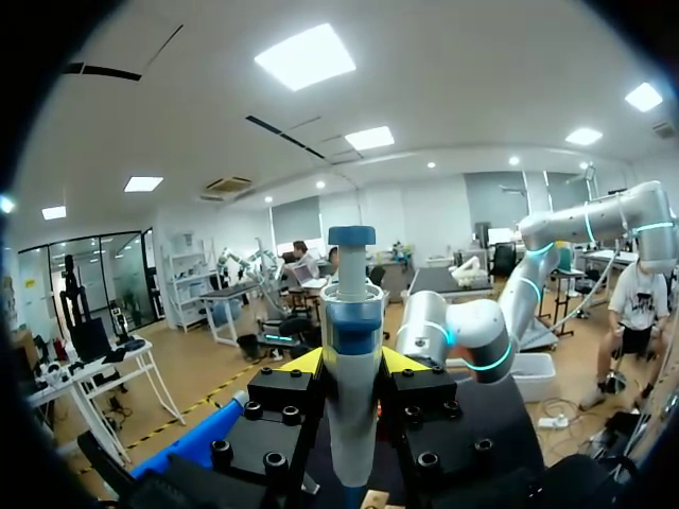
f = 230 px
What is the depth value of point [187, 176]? ~2.60 m.
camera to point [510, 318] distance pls ~0.37 m.
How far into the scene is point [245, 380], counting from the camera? ~1.91 m.
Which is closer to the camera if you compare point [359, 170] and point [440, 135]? Point [440, 135].
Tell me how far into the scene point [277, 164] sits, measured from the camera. ~3.29 m.
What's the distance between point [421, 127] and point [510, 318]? ~3.01 m.
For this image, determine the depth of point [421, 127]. ~2.54 m.
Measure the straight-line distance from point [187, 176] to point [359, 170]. ~3.08 m.
